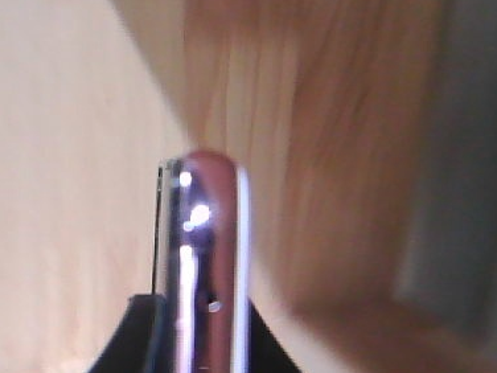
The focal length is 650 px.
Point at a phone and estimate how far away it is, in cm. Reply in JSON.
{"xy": [201, 269], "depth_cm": 9.3}
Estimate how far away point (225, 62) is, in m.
0.369
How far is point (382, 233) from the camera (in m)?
0.451
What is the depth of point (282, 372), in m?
0.088
